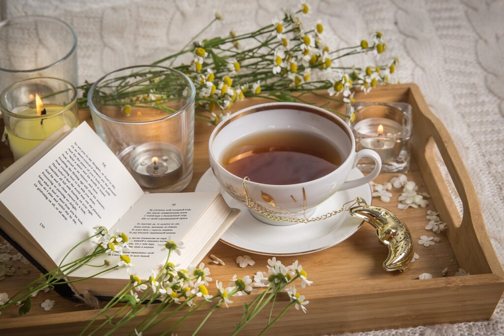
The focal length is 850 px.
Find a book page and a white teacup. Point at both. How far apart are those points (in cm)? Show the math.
Book page: at (154, 230), depth ≈ 61.4 cm
White teacup: at (298, 191), depth ≈ 59.9 cm
Offset across the image ≈ 10.7 cm
Depth offset = 61.4 − 59.9 = 1.5 cm
Total distance = √(offset across the image² + depth offset²) = √(10.7² + 1.5²) = 10.8 cm
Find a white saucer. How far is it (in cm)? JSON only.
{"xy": [295, 233], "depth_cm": 63.3}
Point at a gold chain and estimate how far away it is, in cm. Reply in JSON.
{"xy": [294, 219], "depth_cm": 62.9}
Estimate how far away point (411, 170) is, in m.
0.718
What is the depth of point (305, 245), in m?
0.619
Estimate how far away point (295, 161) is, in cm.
65.0
